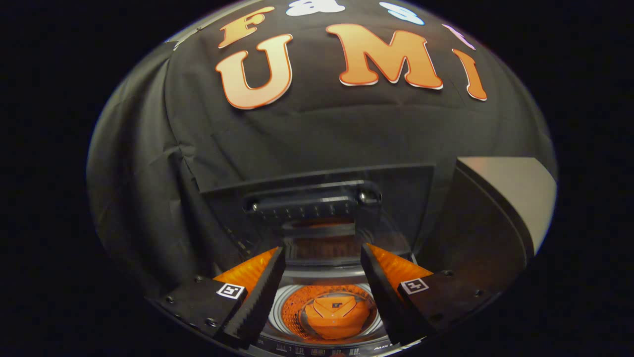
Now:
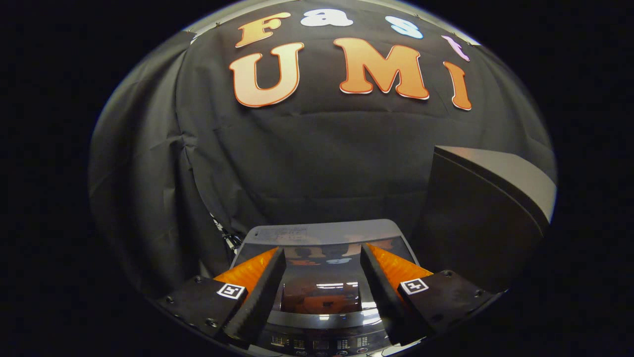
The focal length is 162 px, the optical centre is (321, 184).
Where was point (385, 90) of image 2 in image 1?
[393, 80]
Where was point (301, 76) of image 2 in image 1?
[294, 70]
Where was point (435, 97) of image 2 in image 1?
[449, 86]
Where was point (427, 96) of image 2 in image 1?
[440, 85]
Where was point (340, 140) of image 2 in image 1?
[346, 139]
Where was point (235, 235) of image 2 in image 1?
[246, 239]
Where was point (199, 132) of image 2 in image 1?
[196, 140]
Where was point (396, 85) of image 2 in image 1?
[405, 73]
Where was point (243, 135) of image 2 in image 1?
[241, 140]
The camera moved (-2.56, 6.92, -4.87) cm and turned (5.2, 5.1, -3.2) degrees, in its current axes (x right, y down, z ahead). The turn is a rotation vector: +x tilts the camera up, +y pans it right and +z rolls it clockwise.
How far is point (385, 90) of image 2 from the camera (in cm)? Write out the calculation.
Match in image 1: (393, 80)
Lens distortion: too large to triangulate
Depth by eye ≈ 46.9 cm
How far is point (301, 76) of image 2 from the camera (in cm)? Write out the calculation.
Match in image 1: (294, 70)
Lens distortion: too large to triangulate
Depth by eye ≈ 46.3 cm
